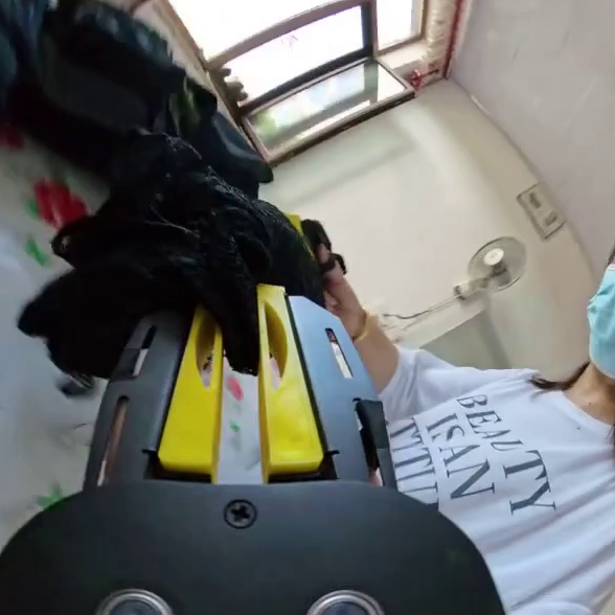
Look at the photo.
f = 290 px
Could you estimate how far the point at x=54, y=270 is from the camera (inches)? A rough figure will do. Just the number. 16
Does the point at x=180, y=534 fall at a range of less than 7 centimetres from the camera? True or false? true
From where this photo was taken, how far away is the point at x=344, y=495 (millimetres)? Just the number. 55
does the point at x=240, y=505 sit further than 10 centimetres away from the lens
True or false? false
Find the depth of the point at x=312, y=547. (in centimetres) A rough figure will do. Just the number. 5
